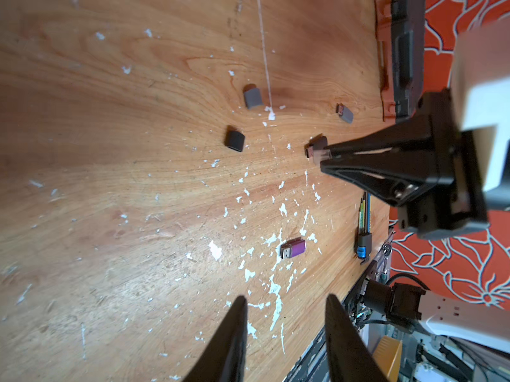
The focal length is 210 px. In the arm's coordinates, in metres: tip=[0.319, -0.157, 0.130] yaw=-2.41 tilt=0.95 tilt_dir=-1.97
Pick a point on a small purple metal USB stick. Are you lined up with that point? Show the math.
Small purple metal USB stick: at (294, 247)
Where the gripper would land if lowered straight down: (171, 244)
Offset right in the image ≈ 0.150 m
Offset up in the image ≈ -0.047 m
Image right, in the arm's axes = (cos(yaw), sin(yaw)) = (cos(-2.41), sin(-2.41)) = (-0.744, -0.668)
Image up, in the arm's axes = (-sin(yaw), cos(yaw)) = (0.668, -0.744)
Move = offset right × image right + offset up × image up = 0.150 × (-0.744, -0.668) + (-0.047) × (0.668, -0.744) = (-0.143, -0.065) m
Goal = tip + move = (0.319, -0.157) + (-0.143, -0.065) = (0.176, -0.222) m
Length of the move = √((-0.143)² + (-0.065)²) = 0.157 m
Lined up (within 0.02 m)? 0.157 ≥ 0.02, so no
